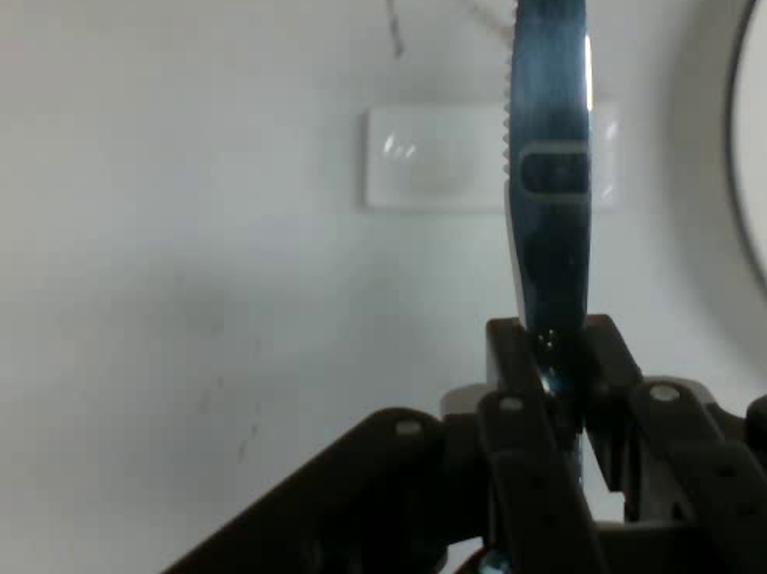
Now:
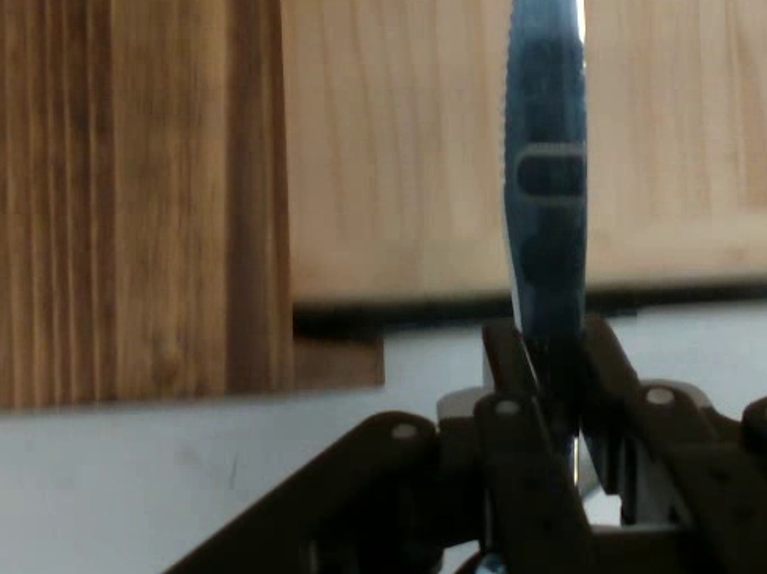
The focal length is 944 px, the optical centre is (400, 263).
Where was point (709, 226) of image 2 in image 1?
out of view
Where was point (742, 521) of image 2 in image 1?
on the gripper
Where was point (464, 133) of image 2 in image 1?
out of view
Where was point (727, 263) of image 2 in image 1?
out of view
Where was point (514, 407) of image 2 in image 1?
on the gripper
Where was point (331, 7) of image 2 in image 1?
out of view
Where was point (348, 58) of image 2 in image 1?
out of view
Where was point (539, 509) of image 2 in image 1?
on the gripper
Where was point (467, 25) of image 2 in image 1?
out of view
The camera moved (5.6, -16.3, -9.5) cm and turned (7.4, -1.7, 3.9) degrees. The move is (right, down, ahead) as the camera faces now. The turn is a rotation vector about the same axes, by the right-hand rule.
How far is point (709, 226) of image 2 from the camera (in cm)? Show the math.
Same point in image 1: out of view, so can't triangulate
Estimated depth: about 36.9 cm
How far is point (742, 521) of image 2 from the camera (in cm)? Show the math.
Same point in image 1: it moves with the camera, so can't triangulate
Estimated depth: about 10.7 cm
